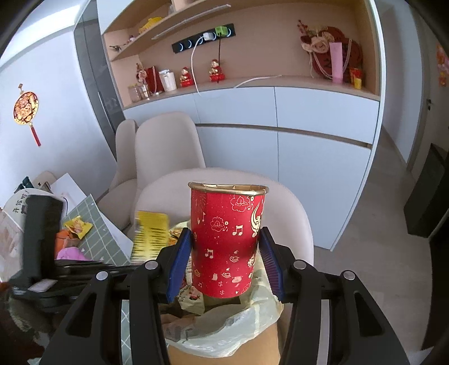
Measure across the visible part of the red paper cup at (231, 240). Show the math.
True span ~ 4.3 cm
Edge pixels: (192, 239), (257, 242)
Apparent span = sqrt((257 - 192)**2 + (242 - 239)**2) = 65 px
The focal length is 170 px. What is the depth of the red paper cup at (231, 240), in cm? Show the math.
Distance = focal length * true span / apparent span = 170 * 4.3 / 65 = 11.2 cm
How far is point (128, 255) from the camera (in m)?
0.321
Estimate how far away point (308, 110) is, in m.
0.558
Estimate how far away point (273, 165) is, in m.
0.814
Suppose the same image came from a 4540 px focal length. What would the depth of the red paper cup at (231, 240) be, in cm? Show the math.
Distance = focal length * true span / apparent span = 4540 * 4.3 / 65 = 300.3 cm
